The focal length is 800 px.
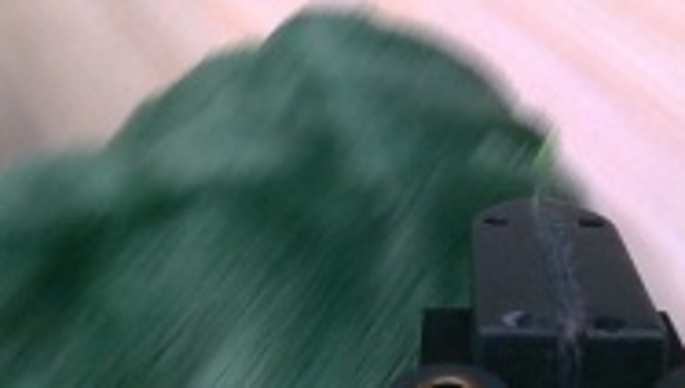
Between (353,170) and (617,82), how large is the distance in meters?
0.13

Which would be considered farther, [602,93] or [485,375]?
[602,93]

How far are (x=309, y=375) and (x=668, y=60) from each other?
169mm

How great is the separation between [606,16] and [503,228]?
166mm

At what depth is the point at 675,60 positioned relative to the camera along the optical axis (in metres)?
0.22

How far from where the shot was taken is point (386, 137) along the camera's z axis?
0.433ft

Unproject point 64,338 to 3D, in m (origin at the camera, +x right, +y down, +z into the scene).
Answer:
(-0.033, 0.018, 0.102)

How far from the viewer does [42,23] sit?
0.29m

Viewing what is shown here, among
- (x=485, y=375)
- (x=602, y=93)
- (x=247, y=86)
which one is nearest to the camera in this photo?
(x=485, y=375)

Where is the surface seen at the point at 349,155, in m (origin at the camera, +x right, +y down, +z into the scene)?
(0.002, -0.006, 0.127)

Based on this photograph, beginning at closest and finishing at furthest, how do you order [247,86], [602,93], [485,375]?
[485,375], [247,86], [602,93]

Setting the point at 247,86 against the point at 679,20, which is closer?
the point at 247,86

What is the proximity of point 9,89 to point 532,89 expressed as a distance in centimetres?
16.5

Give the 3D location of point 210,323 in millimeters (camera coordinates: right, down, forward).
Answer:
(-16, 16, 101)

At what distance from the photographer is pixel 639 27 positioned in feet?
0.76

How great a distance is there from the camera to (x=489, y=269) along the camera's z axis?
0.278ft

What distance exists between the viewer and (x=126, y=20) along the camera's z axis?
0.913 feet

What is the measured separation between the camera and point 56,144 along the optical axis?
0.818ft

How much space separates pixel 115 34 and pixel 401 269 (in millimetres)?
193

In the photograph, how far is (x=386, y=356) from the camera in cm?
10.3

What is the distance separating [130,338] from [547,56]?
0.17m

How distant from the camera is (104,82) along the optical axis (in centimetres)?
26.1
